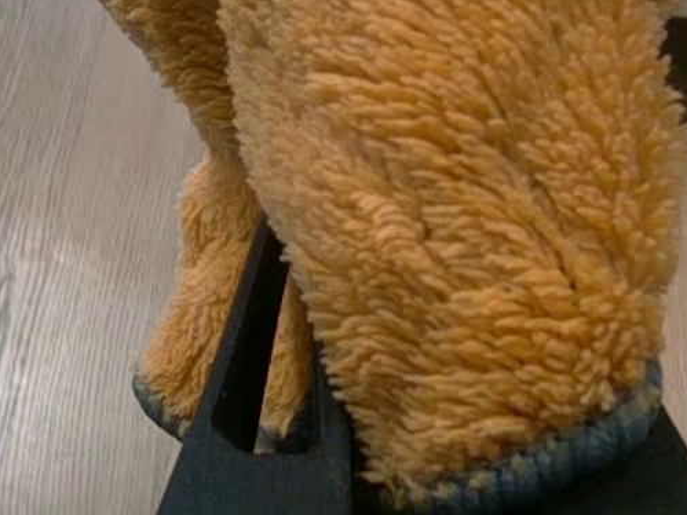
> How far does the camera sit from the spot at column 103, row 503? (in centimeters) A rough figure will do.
around 72 cm
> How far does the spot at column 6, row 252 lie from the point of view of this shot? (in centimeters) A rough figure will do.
around 82 cm
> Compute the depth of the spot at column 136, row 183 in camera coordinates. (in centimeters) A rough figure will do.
around 87 cm
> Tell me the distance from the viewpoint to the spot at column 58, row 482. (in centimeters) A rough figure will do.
around 72 cm
